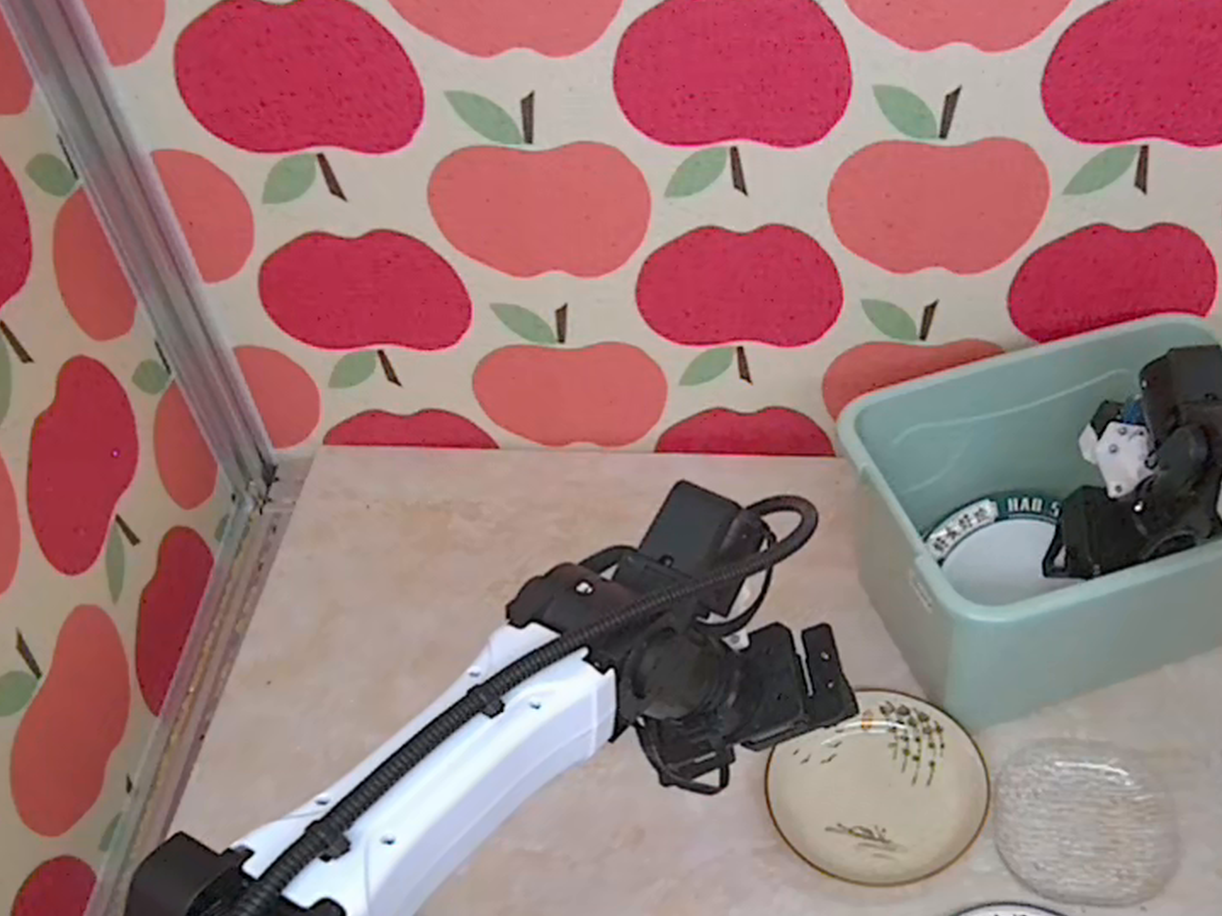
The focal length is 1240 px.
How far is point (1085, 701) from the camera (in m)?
1.057
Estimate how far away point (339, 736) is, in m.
1.045
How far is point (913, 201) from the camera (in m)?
1.054
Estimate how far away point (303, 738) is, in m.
1.042
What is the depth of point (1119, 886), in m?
0.953
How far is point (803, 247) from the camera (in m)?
1.095
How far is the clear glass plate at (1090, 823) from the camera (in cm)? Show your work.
Physical size ~ 14.4 cm
Edge pixels: (1090, 735), (1090, 911)
Size in the image = 911 - 735 = 176 px
Depth = focal length * physical size / size in the image = 1240 * 14.4 / 176 = 101.5 cm
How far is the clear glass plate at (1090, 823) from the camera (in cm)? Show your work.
Physical size ~ 15.1 cm
Edge pixels: (993, 823), (1187, 823)
Size in the image = 1187 - 993 = 194 px
Depth = focal length * physical size / size in the image = 1240 * 15.1 / 194 = 96.5 cm
